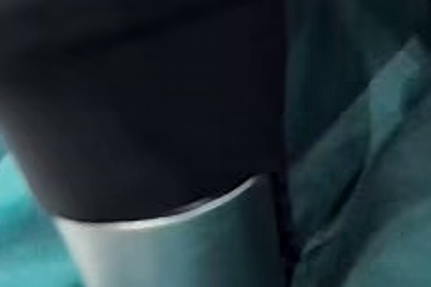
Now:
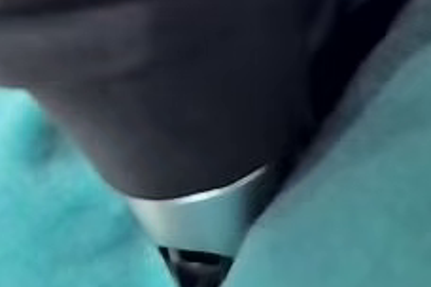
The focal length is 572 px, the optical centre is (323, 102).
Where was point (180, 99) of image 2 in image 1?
moved
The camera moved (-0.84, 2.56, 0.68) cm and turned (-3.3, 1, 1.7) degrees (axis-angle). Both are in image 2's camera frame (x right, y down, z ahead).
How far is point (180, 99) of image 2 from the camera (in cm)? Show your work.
Match in image 1: it moved, so can't triangulate
Estimated depth ≈ 6.2 cm
